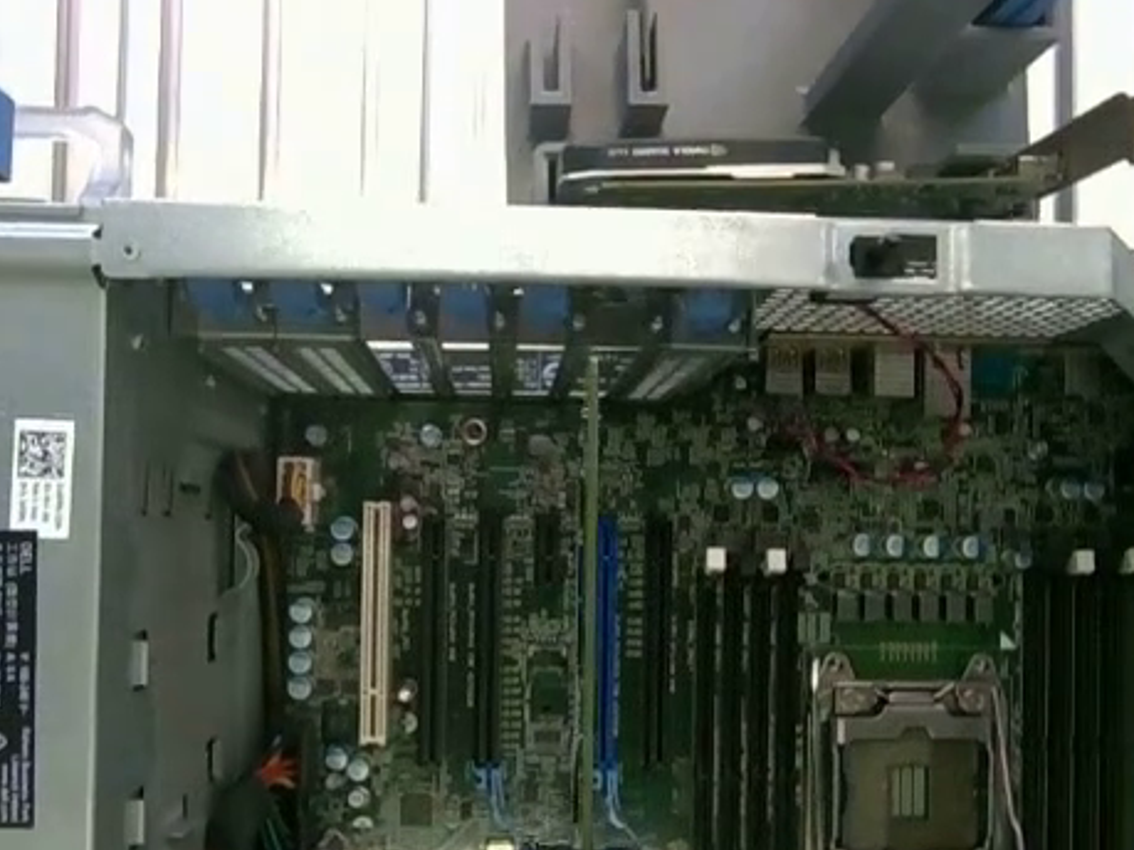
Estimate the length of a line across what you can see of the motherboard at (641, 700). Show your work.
True span: about 31.6 cm
Opposite edges: (287, 700), (1132, 700)
Apparent span = 1132 - 287 = 845 px
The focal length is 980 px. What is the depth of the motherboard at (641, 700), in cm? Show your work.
Distance = focal length * true span / apparent span = 980 * 31.6 / 845 = 36.6 cm
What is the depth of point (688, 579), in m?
0.361
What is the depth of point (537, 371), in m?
0.304
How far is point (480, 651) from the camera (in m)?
0.352
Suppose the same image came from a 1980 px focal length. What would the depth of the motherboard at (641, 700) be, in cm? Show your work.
Distance = focal length * true span / apparent span = 1980 * 31.6 / 845 = 74.0 cm
